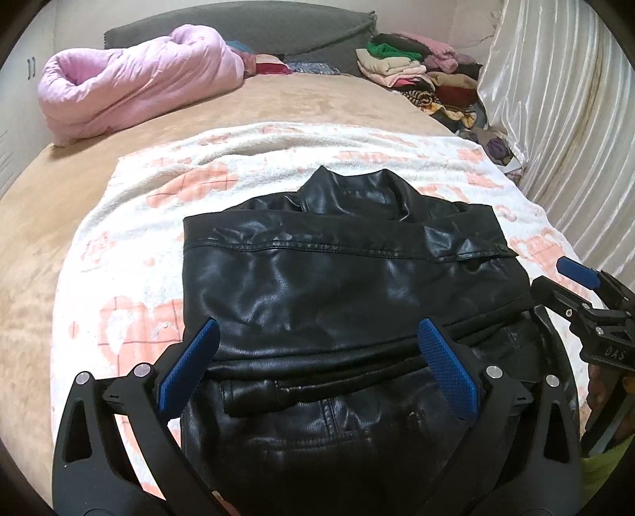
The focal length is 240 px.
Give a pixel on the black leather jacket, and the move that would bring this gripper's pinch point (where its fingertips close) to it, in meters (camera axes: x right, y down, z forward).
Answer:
(337, 286), offset (0.018, -0.005, 0.083)

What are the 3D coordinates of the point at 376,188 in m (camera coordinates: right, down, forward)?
(0.094, -0.100, 0.368)

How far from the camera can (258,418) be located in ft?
0.492

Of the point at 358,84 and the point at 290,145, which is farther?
the point at 358,84

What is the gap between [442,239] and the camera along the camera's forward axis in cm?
27.5

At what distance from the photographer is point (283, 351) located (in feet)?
0.541

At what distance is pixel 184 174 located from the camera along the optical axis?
0.329m

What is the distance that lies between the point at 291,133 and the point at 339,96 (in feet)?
2.048

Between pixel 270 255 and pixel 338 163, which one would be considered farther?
pixel 338 163

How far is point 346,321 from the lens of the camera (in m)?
0.191

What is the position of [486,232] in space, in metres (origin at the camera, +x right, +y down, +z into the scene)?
(0.258, -0.031, 0.305)

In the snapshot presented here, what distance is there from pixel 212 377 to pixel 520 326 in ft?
1.164

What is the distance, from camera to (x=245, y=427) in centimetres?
14.1

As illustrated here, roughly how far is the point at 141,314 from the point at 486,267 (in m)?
0.397

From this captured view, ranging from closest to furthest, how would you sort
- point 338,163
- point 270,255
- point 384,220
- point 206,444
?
point 206,444
point 270,255
point 384,220
point 338,163

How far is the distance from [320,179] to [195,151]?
0.255 metres

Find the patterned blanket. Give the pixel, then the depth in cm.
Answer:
(131, 222), 26.6 cm

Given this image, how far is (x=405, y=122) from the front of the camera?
0.734m

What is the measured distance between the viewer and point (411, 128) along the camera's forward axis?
69.2cm
